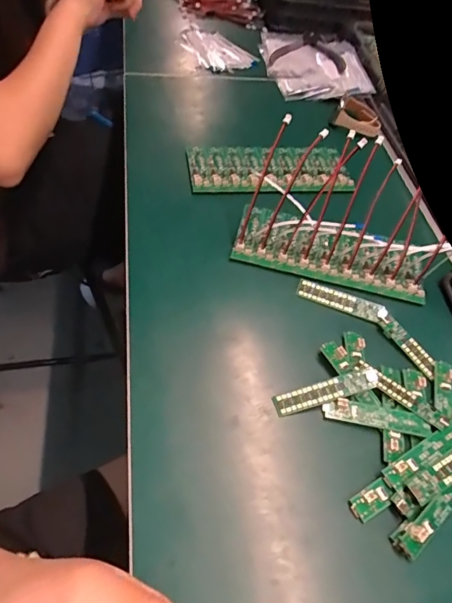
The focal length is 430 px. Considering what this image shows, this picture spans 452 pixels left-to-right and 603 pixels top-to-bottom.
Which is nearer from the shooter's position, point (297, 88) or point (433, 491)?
point (433, 491)

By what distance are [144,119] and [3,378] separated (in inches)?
26.95

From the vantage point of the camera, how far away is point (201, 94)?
0.628 m

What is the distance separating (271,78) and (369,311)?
0.437 meters

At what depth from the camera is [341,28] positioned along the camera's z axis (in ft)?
2.483

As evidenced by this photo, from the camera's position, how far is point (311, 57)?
697mm

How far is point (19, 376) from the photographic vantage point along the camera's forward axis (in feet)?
3.191

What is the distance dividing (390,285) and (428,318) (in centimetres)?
4.8

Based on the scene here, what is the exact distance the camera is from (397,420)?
34.6 cm

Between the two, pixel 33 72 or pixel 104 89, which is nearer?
pixel 33 72

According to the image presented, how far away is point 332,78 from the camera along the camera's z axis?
2.182ft

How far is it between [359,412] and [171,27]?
0.750 meters

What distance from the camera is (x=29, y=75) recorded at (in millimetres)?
458

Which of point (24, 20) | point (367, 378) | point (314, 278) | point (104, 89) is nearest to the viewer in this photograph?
point (367, 378)

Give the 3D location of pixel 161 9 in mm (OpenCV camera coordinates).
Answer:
(-122, -553, 813)

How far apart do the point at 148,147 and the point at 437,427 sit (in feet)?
1.577

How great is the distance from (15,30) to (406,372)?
0.883 meters

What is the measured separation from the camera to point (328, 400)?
35.0 cm

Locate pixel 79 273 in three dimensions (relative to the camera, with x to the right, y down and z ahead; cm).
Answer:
(-42.1, -8.1, 123.4)

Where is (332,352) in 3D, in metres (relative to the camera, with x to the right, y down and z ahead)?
(0.093, 0.044, 0.375)

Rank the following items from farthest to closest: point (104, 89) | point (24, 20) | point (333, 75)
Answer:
point (104, 89) → point (24, 20) → point (333, 75)

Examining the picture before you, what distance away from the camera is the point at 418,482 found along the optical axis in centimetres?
31.3

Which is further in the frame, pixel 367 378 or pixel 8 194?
pixel 8 194
